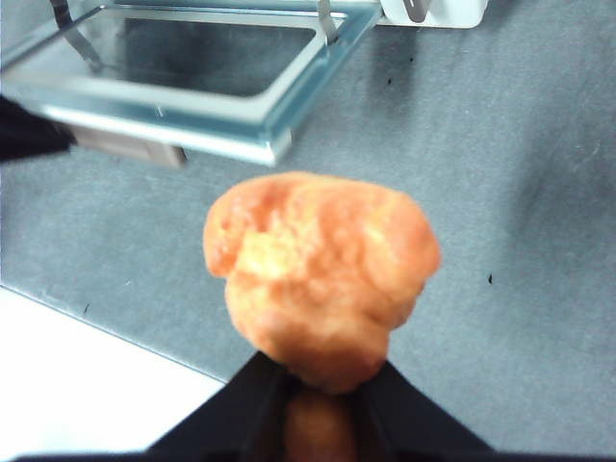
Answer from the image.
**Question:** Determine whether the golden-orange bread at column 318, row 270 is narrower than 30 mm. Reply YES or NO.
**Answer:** NO.

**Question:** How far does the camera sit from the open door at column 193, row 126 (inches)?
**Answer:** Approximately 8.6 in.

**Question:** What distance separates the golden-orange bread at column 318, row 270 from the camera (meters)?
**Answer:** Approximately 0.086 m.

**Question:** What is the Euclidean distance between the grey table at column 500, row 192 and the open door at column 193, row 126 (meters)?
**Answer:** Approximately 0.200 m.

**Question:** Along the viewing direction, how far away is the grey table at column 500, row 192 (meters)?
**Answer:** Approximately 0.291 m.

